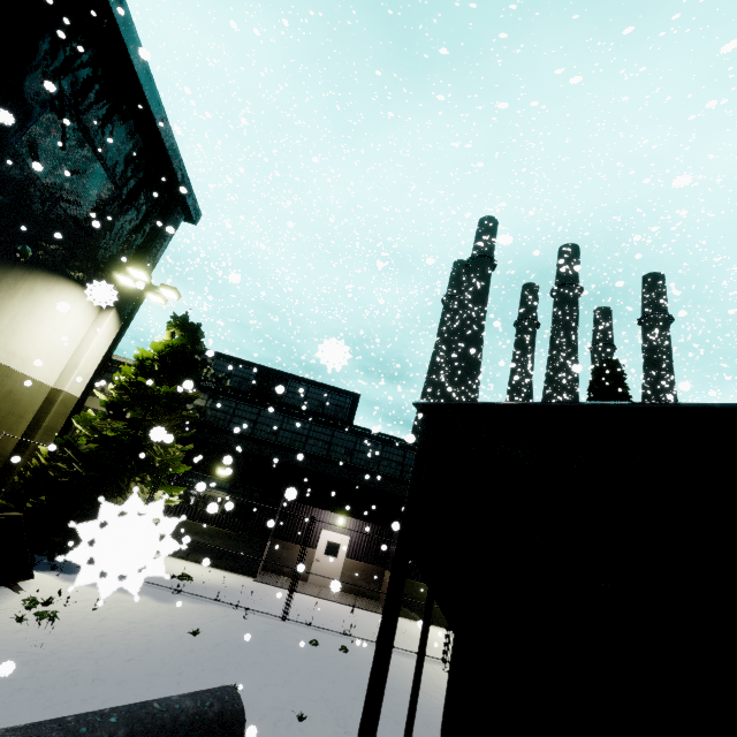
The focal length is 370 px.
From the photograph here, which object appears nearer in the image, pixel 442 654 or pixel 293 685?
pixel 293 685

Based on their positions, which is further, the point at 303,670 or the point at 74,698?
the point at 303,670

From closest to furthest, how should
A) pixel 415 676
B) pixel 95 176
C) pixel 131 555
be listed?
pixel 131 555, pixel 415 676, pixel 95 176

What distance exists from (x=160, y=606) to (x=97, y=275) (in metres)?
12.4

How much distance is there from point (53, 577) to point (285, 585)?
8810 mm

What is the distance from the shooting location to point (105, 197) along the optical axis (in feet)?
46.5

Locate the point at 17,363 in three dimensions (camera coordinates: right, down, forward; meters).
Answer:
(-11.83, -0.17, 12.43)

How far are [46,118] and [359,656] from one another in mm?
18241

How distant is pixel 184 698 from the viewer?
5254 mm

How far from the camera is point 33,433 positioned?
13562mm

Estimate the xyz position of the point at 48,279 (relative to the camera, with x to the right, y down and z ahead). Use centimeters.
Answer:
(-1097, -306, 1265)

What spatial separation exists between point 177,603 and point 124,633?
235 cm

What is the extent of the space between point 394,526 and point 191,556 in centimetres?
1283

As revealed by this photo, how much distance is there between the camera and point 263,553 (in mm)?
16484

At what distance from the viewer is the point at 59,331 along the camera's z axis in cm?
1375

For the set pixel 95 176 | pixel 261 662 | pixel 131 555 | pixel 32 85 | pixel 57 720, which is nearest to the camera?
pixel 131 555

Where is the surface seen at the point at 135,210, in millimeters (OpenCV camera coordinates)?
(-10031, -6811, 15852)

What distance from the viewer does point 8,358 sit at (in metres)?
12.0

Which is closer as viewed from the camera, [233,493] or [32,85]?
[32,85]

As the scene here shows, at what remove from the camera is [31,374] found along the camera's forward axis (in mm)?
13117

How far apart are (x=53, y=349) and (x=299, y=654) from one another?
1353 cm

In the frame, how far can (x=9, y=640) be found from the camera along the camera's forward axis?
647 cm

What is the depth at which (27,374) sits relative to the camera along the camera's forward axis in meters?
12.9
